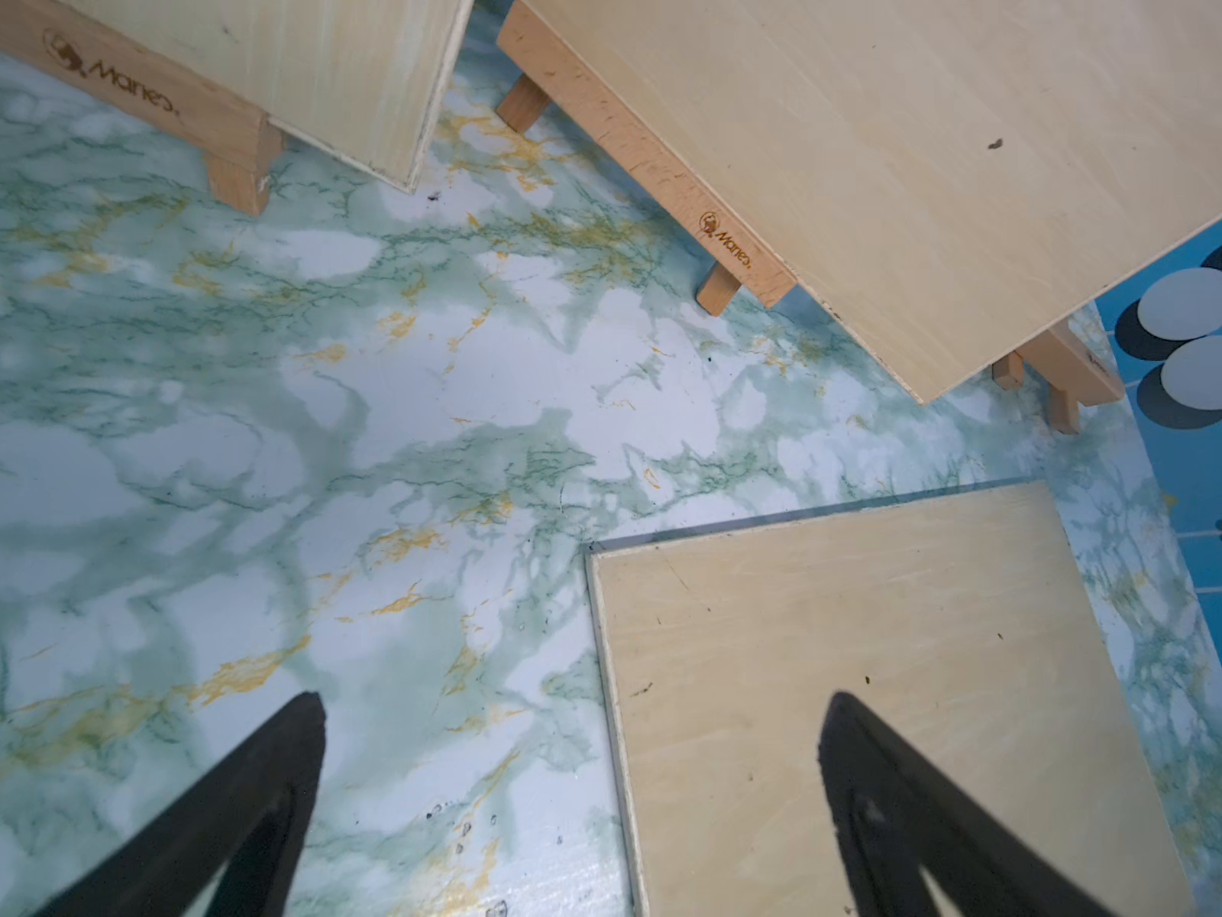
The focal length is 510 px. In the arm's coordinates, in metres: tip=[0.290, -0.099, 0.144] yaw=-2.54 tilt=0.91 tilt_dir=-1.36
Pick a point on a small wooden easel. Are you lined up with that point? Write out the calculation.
Small wooden easel: at (561, 81)
Spot straight below the gripper: (421, 674)
Gap right in the picture ≈ 0.038 m
Gap up in the picture ≈ 0.265 m
Picture right, in the arm's axes = (cos(yaw), sin(yaw)) = (cos(-2.54), sin(-2.54)) = (-0.824, -0.566)
Picture up, in the arm's axes = (-sin(yaw), cos(yaw)) = (0.566, -0.824)
Move = gap right * picture right + gap up * picture up = 0.038 * (-0.824, -0.566) + 0.265 * (0.566, -0.824) = (0.119, -0.240) m
Target = tip + move = (0.290, -0.099) + (0.119, -0.240) = (0.409, -0.339) m
Length of the move = sqrt(0.119^2 + (-0.240)^2) = 0.268 m
Lined up (within 0.02 m)? 0.268 >= 0.02, so no
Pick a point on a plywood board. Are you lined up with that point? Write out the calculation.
Plywood board: at (922, 606)
Spot straight below the gripper: (421, 674)
Gap right in the picture ≈ 0.315 m
Gap up in the picture ≈ 0.028 m
Picture right, in the arm's axes = (cos(yaw), sin(yaw)) = (cos(-2.54), sin(-2.54)) = (-0.824, -0.566)
Picture up, in the arm's axes = (-sin(yaw), cos(yaw)) = (0.566, -0.824)
Move = gap right * picture right + gap up * picture up = 0.315 * (-0.824, -0.566) + 0.028 * (0.566, -0.824) = (-0.244, -0.201) m
Target = tip + move = (0.290, -0.099) + (-0.244, -0.201) = (0.046, -0.300) m
Length of the move = sqrt((-0.244)^2 + (-0.201)^2) = 0.316 m
Lined up (within 0.02 m)? 0.316 >= 0.02, so no
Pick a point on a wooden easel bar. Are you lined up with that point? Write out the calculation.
Wooden easel bar: at (42, 33)
Spot straight below the gripper: (421, 674)
Gap right in the picture ≈ -0.155 m
Gap up in the picture ≈ 0.198 m
Picture right, in the arm's axes = (cos(yaw), sin(yaw)) = (cos(-2.54), sin(-2.54)) = (-0.824, -0.566)
Picture up, in the arm's axes = (-sin(yaw), cos(yaw)) = (0.566, -0.824)
Move = gap right * picture right + gap up * picture up = -0.155 * (-0.824, -0.566) + 0.198 * (0.566, -0.824) = (0.240, -0.075) m
Target = tip + move = (0.290, -0.099) + (0.240, -0.075) = (0.530, -0.174) m
Length of the move = sqrt(0.240^2 + (-0.075)^2) = 0.251 m
Lined up (within 0.02 m)? 0.251 >= 0.02, so no
